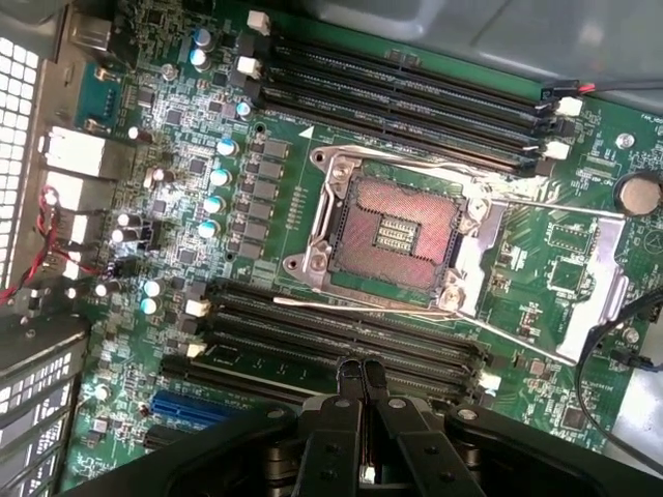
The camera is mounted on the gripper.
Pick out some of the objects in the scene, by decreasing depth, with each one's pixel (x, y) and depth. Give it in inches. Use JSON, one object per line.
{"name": "black RAM slot", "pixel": [159, 436], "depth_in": 8.4}
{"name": "black RAM slot", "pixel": [333, 347], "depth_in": 8.3}
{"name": "blue expansion slot", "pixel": [182, 408], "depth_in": 8.2}
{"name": "black RAM slot", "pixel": [231, 291], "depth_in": 8.1}
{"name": "black RAM slot", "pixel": [183, 369], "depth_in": 8.1}
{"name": "green computer motherboard", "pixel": [234, 197], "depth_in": 8.1}
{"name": "blue-topped capacitor", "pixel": [148, 305], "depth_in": 8.0}
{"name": "black RAM slot", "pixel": [463, 118], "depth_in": 7.9}
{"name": "blue-topped capacitor", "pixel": [209, 229], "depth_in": 7.9}
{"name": "blue-topped capacitor", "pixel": [214, 204], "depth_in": 7.8}
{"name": "black RAM slot", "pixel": [385, 112], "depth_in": 7.8}
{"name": "black RAM slot", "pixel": [454, 103], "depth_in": 7.8}
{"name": "black RAM slot", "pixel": [280, 106], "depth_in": 7.7}
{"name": "black RAM slot", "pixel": [516, 103], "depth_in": 7.7}
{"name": "blue-topped capacitor", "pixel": [219, 177], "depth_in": 7.7}
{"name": "blue-topped capacitor", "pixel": [226, 146], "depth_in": 7.7}
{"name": "blue-topped capacitor", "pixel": [243, 110], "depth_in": 7.6}
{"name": "blue-topped capacitor", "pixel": [200, 60], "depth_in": 7.5}
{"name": "blue-topped capacitor", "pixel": [203, 39], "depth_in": 7.5}

